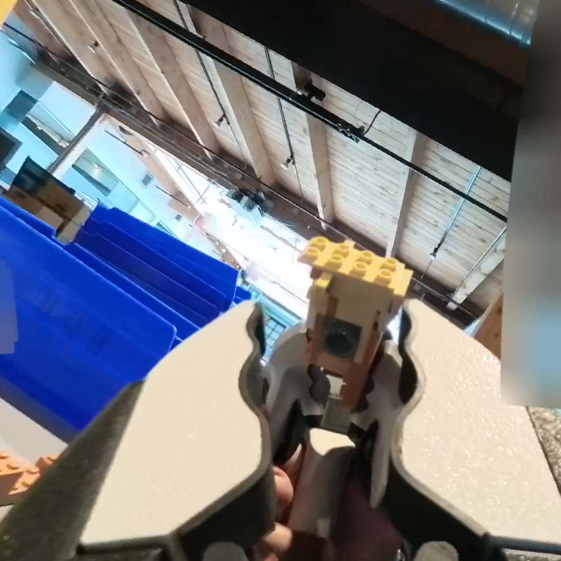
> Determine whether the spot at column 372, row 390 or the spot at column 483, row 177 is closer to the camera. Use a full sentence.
Checking the spot at column 372, row 390 against the spot at column 483, row 177, the one with less depth is the spot at column 372, row 390.
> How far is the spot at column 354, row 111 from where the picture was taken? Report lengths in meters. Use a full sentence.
The camera's distance to the spot at column 354, row 111 comes out to 4.234 meters.
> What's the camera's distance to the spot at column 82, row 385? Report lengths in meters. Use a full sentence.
From where the picture was taken, the spot at column 82, row 385 is about 0.317 meters away.
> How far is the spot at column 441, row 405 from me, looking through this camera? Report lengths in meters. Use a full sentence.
From the lens, the spot at column 441, row 405 is about 0.078 meters away.
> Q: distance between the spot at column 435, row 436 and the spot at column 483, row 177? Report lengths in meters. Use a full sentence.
The real-world distance between the spot at column 435, row 436 and the spot at column 483, row 177 is approximately 4.296 meters.
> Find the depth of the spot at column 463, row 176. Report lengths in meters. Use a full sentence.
From the viewpoint of this photo, the spot at column 463, row 176 is 3.973 meters away.
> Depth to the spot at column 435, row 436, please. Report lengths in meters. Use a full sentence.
The spot at column 435, row 436 sits 0.071 meters from the camera.
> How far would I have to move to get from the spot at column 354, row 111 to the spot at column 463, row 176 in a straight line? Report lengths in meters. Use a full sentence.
The spot at column 354, row 111 and the spot at column 463, row 176 are 1.250 meters apart.
